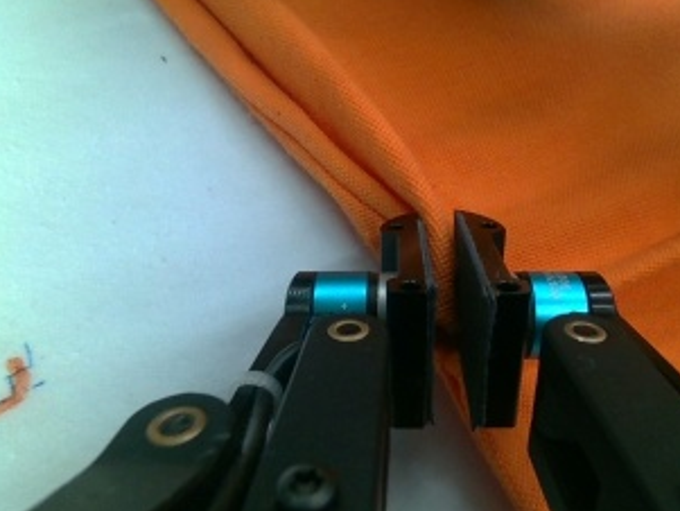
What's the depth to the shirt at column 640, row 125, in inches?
Maybe 5.5in.
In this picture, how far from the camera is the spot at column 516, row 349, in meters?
0.077m from the camera.
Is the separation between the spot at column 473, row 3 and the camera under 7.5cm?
no
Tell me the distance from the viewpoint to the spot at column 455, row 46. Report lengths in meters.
Depth: 0.144m.
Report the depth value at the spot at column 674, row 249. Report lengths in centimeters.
The depth is 11.1cm.
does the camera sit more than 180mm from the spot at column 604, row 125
no
